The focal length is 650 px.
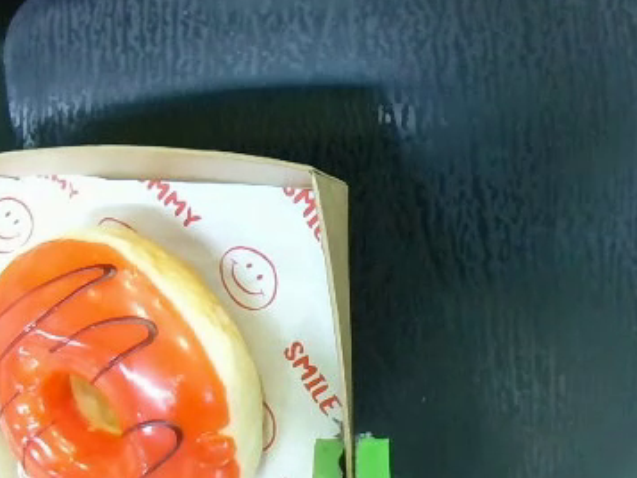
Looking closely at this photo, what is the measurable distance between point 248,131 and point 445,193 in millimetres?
58

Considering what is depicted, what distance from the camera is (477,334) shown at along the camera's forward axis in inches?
7.54

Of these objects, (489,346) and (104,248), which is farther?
(489,346)

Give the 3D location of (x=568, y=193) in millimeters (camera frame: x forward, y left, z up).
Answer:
(173, -70, 14)

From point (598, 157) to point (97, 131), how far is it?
148mm

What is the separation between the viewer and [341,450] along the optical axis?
0.423ft

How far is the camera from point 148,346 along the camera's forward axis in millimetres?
140

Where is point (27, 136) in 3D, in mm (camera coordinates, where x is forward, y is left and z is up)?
(196, 95, 35)

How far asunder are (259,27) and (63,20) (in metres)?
0.063

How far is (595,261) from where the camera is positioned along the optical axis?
0.178 metres

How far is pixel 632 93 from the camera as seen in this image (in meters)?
0.161

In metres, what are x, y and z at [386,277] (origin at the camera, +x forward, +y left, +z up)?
(0.190, -0.020, -0.011)

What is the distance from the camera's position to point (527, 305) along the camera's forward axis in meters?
0.186

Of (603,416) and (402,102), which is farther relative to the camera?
(603,416)

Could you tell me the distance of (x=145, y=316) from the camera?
14.0 cm

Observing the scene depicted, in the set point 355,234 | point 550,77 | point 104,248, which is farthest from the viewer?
point 355,234

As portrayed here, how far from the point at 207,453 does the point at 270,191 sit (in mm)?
62

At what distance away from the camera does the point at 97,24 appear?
180mm

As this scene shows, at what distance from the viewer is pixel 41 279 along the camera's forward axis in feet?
0.485

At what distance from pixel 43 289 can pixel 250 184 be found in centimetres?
5.7

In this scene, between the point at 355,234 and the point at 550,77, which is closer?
the point at 550,77

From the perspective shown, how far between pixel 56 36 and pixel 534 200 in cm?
15.1

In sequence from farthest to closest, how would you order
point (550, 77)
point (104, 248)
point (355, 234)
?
point (355, 234) → point (550, 77) → point (104, 248)
